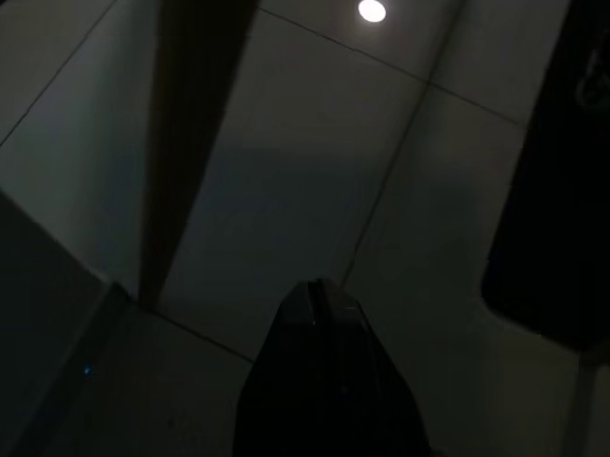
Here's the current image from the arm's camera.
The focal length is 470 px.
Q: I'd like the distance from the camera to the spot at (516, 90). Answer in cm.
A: 90.1 cm.
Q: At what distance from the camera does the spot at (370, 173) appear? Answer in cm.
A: Maybe 81.7 cm.
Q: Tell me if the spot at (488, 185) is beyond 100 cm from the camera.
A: no
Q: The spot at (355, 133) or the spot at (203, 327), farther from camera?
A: The spot at (355, 133).
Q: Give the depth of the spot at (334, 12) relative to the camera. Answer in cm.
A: It's 91.4 cm away.
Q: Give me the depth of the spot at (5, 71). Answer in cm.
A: Around 80.6 cm.
